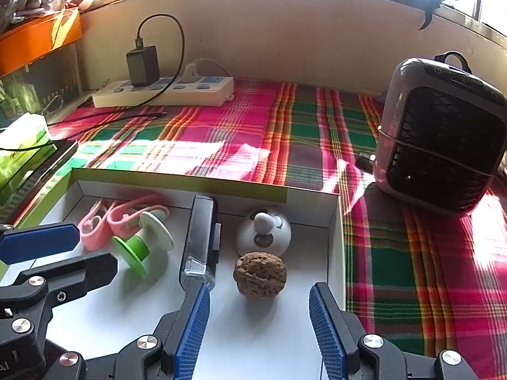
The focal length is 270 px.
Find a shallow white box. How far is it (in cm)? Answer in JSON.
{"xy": [259, 364], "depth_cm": 13.9}
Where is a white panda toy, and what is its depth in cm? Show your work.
Location: (264, 230)
Edges: (237, 232), (291, 232)
Size in pixels = 291 − 237 = 54 px
Physical size ≈ 3.7 cm
Distance = focal length × physical size ÷ size in pixels = 270 × 3.7 ÷ 54 = 18.5 cm
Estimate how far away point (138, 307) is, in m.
0.16
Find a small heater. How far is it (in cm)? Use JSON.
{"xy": [447, 124], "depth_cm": 16.4}
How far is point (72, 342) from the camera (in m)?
0.14
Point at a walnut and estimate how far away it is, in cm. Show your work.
Location: (259, 274)
Edges: (233, 275), (286, 275)
Size in pixels = 286 − 233 = 53 px
Physical size ≈ 3.1 cm
Distance = focal length × physical size ÷ size in pixels = 270 × 3.1 ÷ 53 = 15.8 cm
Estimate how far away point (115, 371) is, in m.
0.06
